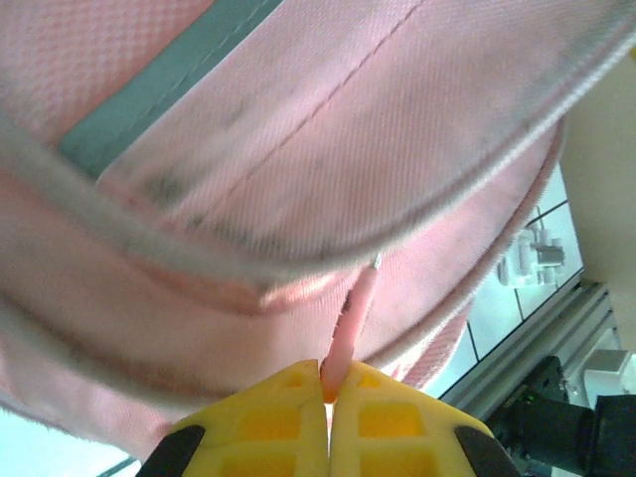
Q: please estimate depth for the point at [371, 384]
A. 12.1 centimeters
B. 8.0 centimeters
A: B
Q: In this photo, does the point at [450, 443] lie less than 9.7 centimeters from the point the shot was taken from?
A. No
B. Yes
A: B
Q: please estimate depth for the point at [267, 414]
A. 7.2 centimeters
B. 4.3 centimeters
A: A
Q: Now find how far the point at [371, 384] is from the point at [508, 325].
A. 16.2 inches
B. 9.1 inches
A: A
